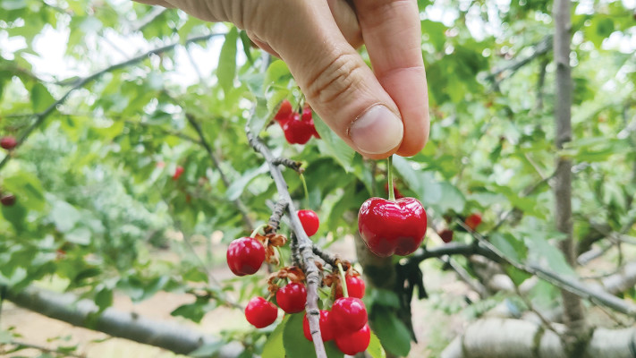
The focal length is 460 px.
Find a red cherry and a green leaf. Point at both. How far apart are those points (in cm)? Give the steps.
Red cherry: at (392, 225), depth: about 16.0 cm
Green leaf: at (227, 61), depth: about 25.1 cm
Difference in the image plane: about 11.0 cm
Depth difference = 25.1 - 16.0 = 9.1 cm
Total distance = sqrt(difference in the image plane^2 + depth difference^2) = sqrt(11.0^2 + 9.1^2) = 14.3 cm
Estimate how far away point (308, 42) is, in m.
0.16
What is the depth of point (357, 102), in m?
0.16
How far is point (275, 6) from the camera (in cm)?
15.7
